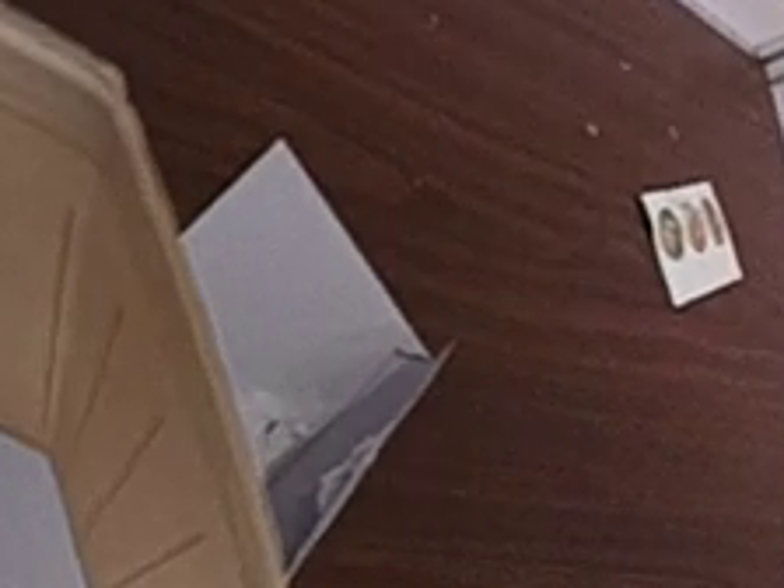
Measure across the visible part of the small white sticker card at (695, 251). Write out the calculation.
True size: about 6.7 cm
Opposite edges: (674, 190), (710, 292)
Apparent size = sqrt((710 - 674)^2 + (292 - 190)^2) = 108 px
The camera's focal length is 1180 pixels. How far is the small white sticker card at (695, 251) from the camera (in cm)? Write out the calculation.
Depth = focal length * true size / apparent size = 1180 * 6.7 / 108 = 73.2 cm
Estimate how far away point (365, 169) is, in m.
0.488
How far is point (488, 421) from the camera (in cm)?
49.4
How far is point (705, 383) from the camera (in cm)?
65.5
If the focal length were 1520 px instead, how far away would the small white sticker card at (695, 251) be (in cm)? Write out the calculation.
Depth = focal length * true size / apparent size = 1520 * 6.7 / 108 = 94.3 cm
